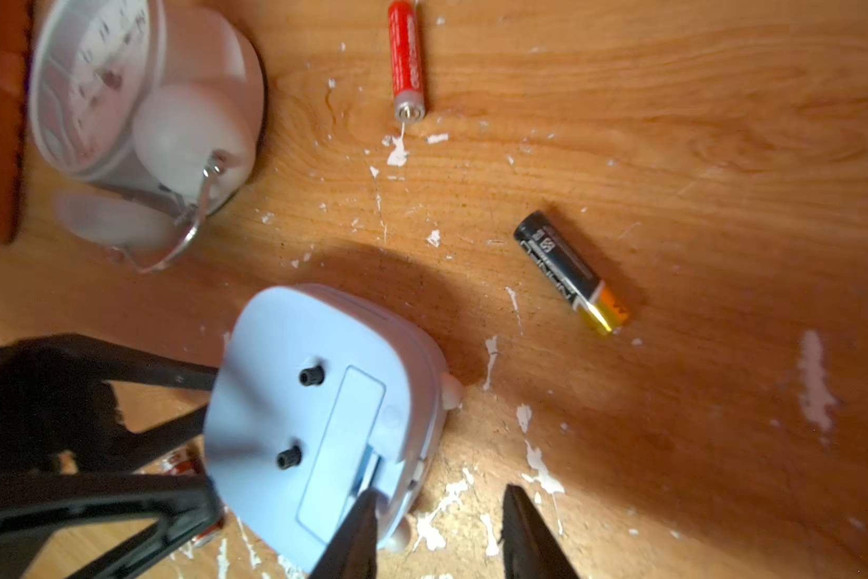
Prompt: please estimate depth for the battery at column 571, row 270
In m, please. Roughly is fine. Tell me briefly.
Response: It's 0.12 m away.

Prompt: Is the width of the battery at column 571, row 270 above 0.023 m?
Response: Nope.

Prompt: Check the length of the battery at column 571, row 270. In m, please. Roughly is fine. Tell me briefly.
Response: Probably 0.05 m.

